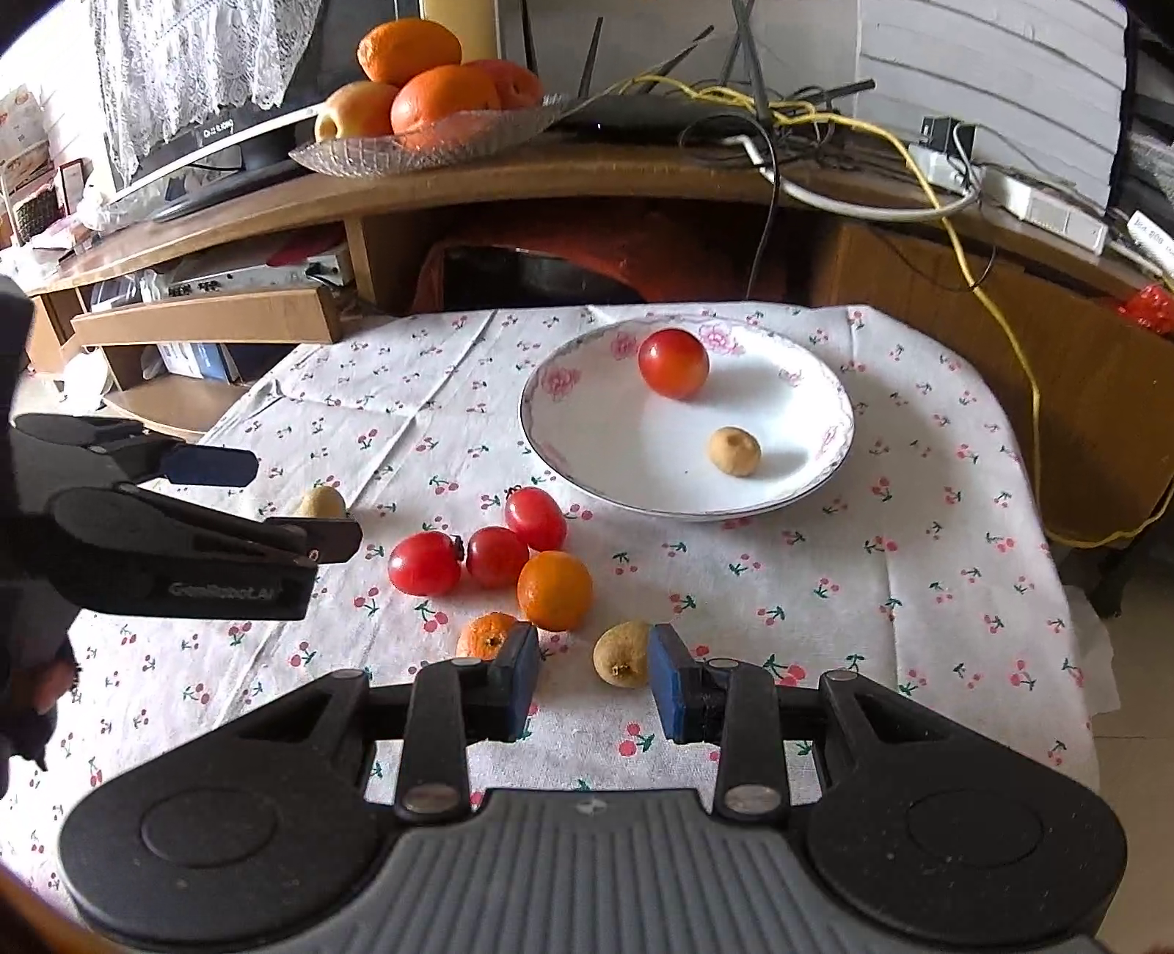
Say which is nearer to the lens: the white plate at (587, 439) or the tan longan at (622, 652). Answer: That's the tan longan.
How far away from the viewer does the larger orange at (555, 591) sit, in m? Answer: That's 0.219 m.
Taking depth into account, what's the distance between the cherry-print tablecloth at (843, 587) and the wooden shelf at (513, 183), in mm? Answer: It's about 342 mm.
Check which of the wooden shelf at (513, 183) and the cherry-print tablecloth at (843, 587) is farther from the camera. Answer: The farther one is the wooden shelf.
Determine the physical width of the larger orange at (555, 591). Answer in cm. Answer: About 3.2 cm, judging by the image.
